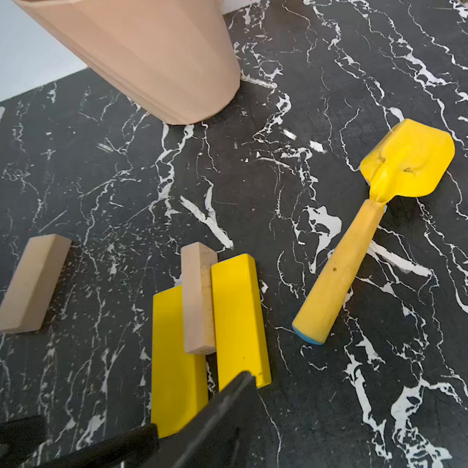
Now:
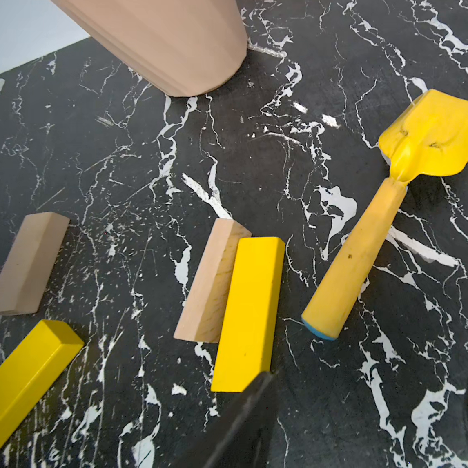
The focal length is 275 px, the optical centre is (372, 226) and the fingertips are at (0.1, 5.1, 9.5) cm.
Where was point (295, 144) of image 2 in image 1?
[285, 168]
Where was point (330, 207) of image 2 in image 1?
[317, 225]
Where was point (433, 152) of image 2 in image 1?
[407, 176]
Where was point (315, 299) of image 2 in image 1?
[304, 309]
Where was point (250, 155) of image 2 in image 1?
[244, 178]
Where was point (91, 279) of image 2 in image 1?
[93, 297]
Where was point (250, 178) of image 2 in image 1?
[244, 199]
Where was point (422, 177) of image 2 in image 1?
[398, 197]
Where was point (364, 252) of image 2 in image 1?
[347, 266]
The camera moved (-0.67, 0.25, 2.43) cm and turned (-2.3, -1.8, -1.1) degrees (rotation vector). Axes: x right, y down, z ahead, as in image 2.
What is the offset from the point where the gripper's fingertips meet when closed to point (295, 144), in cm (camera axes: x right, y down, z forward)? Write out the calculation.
In image 1: (285, 168)
Lens distortion: small, but non-square pixels can throw off triangulation
Depth by eye ~ 24.0 cm
Right of the camera ~ -6.7 cm
Down from the camera ~ -6.7 cm
Offset = (right, down, depth) - fingertips = (-6.7, -6.7, 24.0) - (0.1, 5.1, 9.5) = (-6.8, -11.8, 14.5) cm
Would the fingertips close on that exact spot? no
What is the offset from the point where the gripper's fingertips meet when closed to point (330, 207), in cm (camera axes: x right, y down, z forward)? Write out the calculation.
In image 1: (317, 225)
Lens distortion: small
Without the rotation = (317, 225) rotated by (2.3, 1.8, 1.1) degrees = (326, 213)
Parallax in y = 213 - 207 = 6 px, too small to triangulate
Depth by eye ~ 21.3 cm
Right of the camera = (x - centre x) * depth / focal length = (330 - 372) * 21.3 / 275 = -3.3 cm
Down from the camera = (y - centre y) * depth / focal length = (207 - 226) * 21.3 / 275 = -1.5 cm
Offset = (right, down, depth) - fingertips = (-3.3, -1.5, 21.3) - (0.1, 5.1, 9.5) = (-3.4, -6.6, 11.8) cm
Would the fingertips close on that exact spot? no
